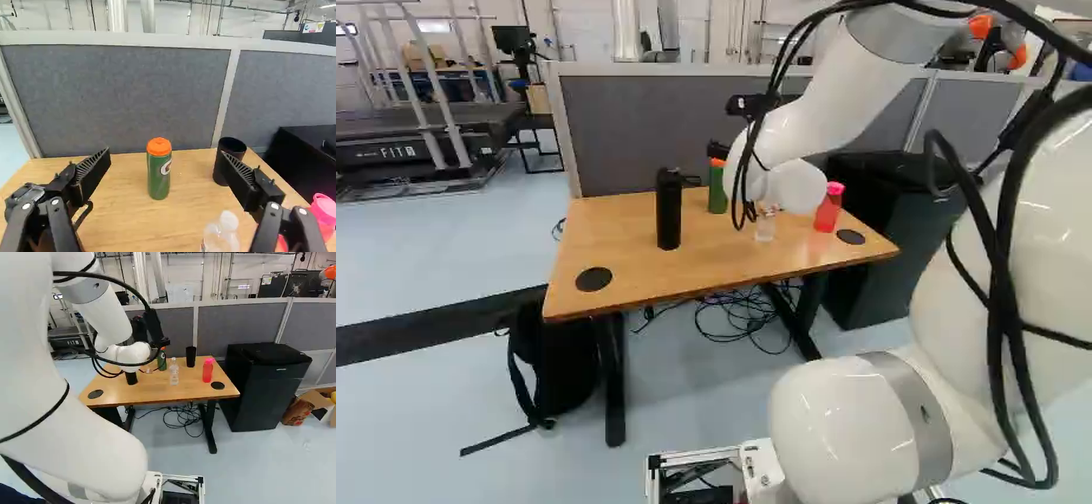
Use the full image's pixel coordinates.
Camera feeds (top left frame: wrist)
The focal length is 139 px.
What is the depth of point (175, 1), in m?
4.798
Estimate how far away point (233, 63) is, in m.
0.579
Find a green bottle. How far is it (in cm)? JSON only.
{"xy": [159, 176], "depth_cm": 41.6}
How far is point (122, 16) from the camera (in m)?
1.009
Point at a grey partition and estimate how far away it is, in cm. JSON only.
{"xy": [118, 98], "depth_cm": 58.2}
